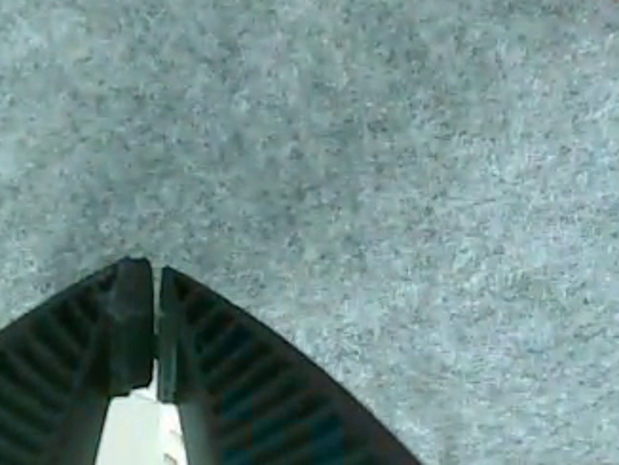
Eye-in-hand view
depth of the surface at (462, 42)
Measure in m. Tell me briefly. In camera coordinates, the surface at (462, 42) has a depth of 0.199 metres.
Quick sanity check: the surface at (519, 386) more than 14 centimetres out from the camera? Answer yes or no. Yes.
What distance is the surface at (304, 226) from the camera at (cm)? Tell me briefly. The surface at (304, 226) appears at a camera distance of 22.1 centimetres.
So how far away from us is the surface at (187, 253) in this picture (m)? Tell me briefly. The camera is separated from the surface at (187, 253) by 0.221 metres.
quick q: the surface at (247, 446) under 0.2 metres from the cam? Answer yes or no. Yes.
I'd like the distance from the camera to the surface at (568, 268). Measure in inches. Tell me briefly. The distance from the camera to the surface at (568, 268) is 9.2 inches.
